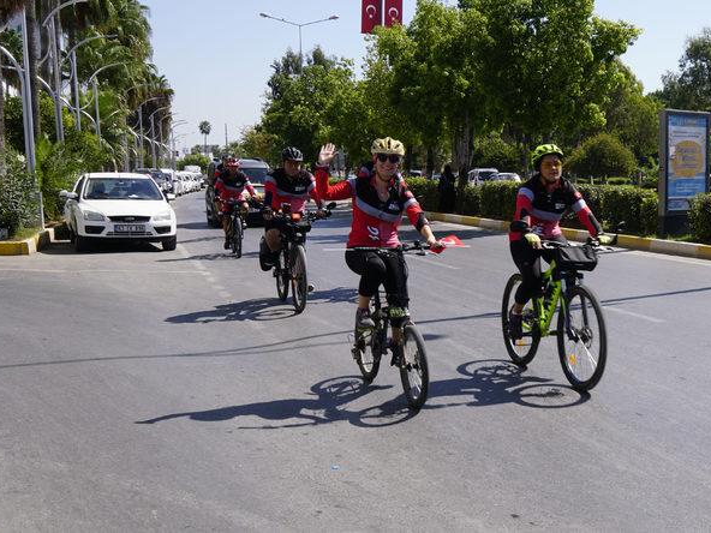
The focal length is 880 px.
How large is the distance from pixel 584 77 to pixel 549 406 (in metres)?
18.2

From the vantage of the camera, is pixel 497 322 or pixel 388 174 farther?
pixel 497 322

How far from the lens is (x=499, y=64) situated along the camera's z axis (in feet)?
74.8

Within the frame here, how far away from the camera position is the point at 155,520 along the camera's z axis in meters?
3.88

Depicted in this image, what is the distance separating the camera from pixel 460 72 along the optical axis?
26835 mm

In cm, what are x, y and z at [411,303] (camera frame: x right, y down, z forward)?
(65, 43, 1023)

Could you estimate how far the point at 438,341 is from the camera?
7919 mm

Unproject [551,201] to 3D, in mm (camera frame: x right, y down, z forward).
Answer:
(1500, -500, 6718)

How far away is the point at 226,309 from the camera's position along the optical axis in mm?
9920

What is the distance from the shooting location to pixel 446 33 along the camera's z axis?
1087 inches

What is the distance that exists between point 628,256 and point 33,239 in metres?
11.2

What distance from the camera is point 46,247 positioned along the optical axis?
58.0ft

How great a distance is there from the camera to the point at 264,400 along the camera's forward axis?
5945 millimetres

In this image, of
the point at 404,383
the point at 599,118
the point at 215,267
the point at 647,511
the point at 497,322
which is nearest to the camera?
the point at 647,511

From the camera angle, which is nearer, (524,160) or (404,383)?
(404,383)

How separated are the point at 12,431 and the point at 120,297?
5.64 m

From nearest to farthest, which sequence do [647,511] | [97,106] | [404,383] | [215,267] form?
[647,511] → [404,383] → [215,267] → [97,106]

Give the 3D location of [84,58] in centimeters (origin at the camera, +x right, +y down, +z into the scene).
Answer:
(-1544, -1188, 4993)

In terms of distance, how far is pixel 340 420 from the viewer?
17.9ft

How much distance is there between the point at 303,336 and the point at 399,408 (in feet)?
8.75

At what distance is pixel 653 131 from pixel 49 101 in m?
45.3

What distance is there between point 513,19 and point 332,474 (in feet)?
65.1

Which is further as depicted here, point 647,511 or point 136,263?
point 136,263
